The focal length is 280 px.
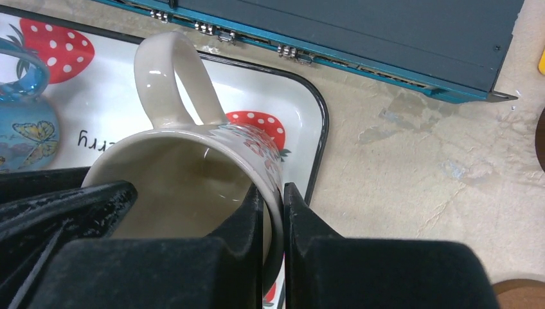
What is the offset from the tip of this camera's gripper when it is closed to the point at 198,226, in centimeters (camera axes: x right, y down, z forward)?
(-4.9, 2.7, 2.7)

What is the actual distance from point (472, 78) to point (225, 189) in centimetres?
19.3

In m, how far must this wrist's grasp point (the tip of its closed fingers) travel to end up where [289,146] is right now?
0.105

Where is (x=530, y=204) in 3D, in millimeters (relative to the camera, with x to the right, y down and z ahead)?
(223, 40, 243)

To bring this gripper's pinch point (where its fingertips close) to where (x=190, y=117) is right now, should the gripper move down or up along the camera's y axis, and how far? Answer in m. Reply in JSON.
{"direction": "up", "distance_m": 0.035}

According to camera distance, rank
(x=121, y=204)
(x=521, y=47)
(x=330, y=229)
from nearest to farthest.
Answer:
1. (x=330, y=229)
2. (x=121, y=204)
3. (x=521, y=47)

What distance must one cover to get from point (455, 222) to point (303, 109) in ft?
0.562

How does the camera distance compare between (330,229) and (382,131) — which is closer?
(330,229)

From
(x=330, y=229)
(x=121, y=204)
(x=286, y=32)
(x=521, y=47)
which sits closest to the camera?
(x=330, y=229)

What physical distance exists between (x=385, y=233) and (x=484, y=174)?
0.100 meters

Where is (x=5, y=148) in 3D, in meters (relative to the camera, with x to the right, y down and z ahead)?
(-0.213, -0.008, 0.216)

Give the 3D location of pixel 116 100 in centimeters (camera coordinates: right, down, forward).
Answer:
(-15.2, -5.5, 26.1)

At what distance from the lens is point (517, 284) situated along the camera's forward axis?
0.800 feet

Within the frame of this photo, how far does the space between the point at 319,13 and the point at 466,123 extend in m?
0.159

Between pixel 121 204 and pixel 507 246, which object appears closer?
pixel 121 204

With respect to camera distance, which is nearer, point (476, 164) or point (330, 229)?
point (330, 229)

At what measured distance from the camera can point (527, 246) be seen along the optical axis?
0.811 feet

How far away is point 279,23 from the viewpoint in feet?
0.668

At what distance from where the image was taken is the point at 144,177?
14.6cm

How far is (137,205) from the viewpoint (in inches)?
5.75

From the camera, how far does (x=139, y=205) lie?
14.7 centimetres

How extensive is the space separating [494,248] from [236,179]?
240 millimetres

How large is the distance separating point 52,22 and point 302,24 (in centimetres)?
22.5

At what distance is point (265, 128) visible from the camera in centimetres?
25.1

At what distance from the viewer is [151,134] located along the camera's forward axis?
0.112 metres

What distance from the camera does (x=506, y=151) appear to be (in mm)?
241

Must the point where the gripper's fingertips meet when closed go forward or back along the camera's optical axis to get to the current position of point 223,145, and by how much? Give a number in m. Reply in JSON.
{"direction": "back", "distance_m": 0.039}
